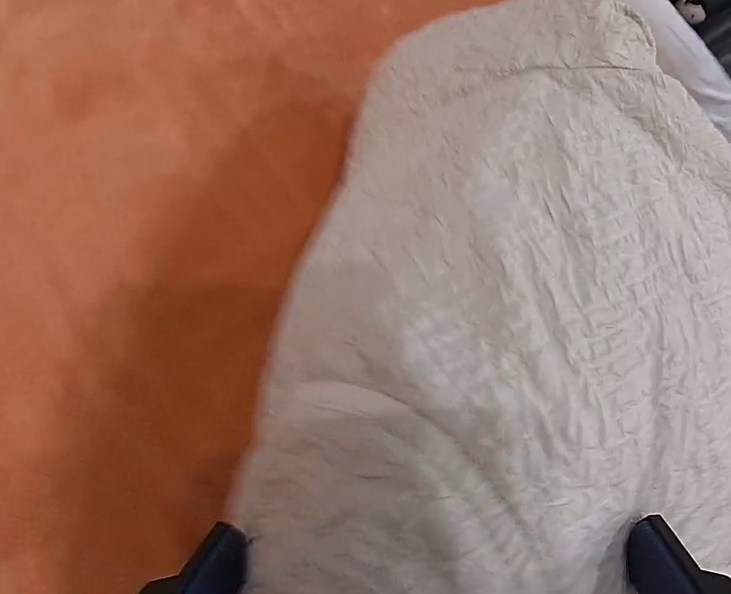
**Question:** Depth check: is the orange bed cover @ [30, 253] in front of the point at [262, 280] from the camera's point of view? Reply YES or NO.
**Answer:** YES

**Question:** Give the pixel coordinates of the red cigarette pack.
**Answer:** I can't tell, because I don't see any red cigarette pack.

